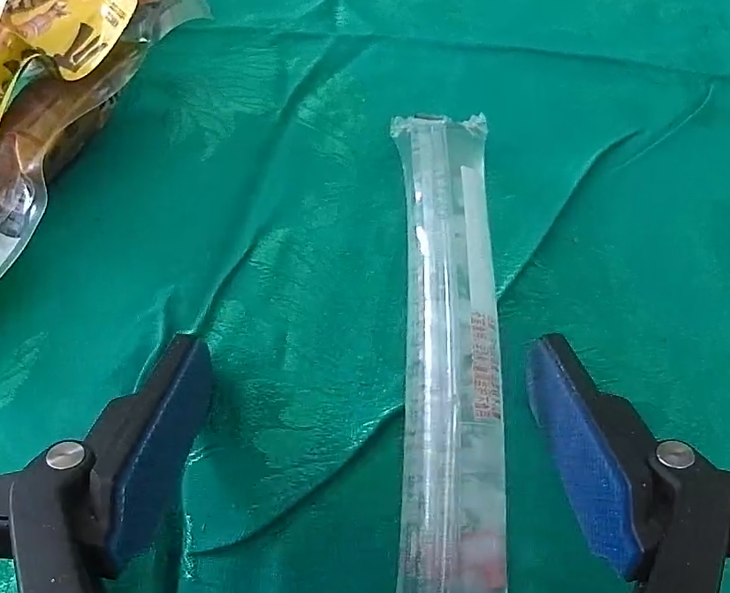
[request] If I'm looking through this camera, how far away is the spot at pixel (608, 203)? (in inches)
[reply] Approx. 5.8 in.
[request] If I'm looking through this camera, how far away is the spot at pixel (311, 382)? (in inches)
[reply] Approx. 4.9 in.
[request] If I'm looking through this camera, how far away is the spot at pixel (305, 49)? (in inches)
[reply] Approx. 7.3 in.
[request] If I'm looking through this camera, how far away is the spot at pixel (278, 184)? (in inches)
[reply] Approx. 6.0 in.
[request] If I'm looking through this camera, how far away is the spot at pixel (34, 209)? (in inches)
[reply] Approx. 5.1 in.
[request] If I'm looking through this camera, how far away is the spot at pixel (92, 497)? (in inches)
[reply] Approx. 2.7 in.
